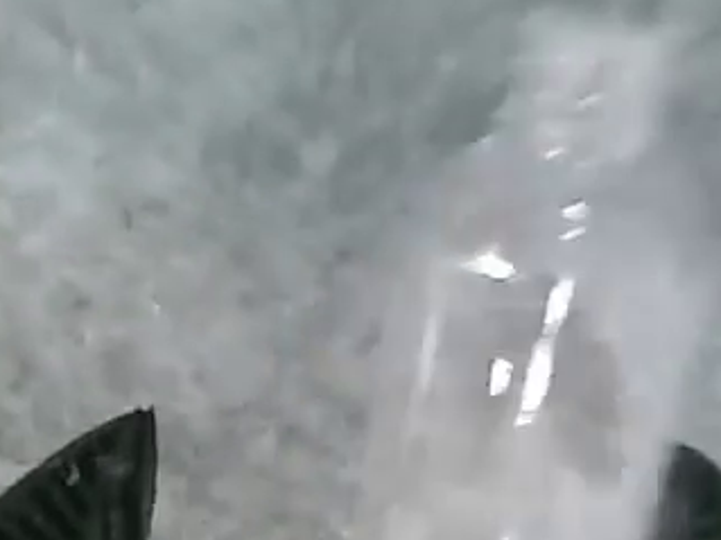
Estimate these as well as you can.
**Question:** What is the depth value of the surface at x=184, y=245?
A: 0.520 metres
B: 0.156 metres
C: 0.285 metres
**Answer:** B

**Question:** In this picture, how far from the camera is the surface at x=107, y=484?
A: 0.115 metres
B: 0.079 metres
C: 0.167 metres
**Answer:** A

**Question:** I'm trying to figure out if the surface at x=478, y=529 or the surface at x=200, y=93 is closer to the camera. Which?
A: the surface at x=478, y=529
B: the surface at x=200, y=93
**Answer:** B

**Question:** Say the depth of the surface at x=498, y=150.
A: 0.093 metres
B: 0.034 metres
C: 0.056 metres
D: 0.154 metres
**Answer:** D

